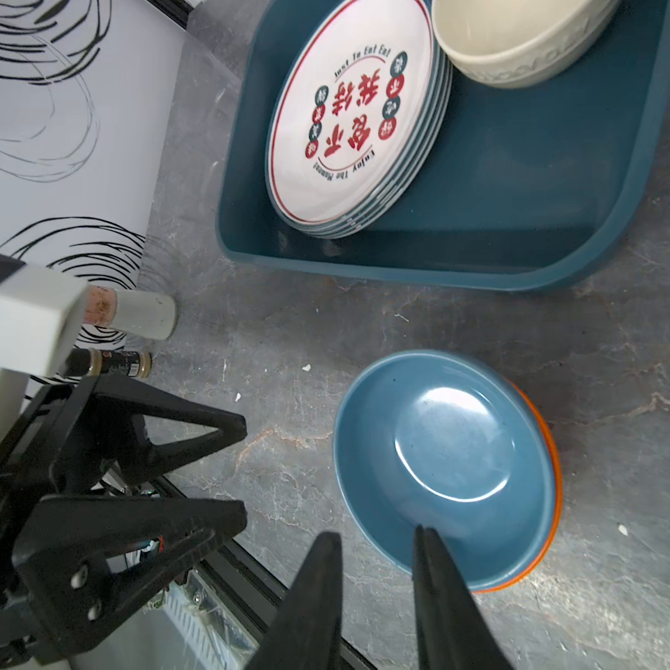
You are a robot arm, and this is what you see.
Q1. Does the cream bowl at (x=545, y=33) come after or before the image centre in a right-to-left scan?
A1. Before.

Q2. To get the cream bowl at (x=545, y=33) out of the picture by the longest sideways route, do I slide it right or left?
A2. Left.

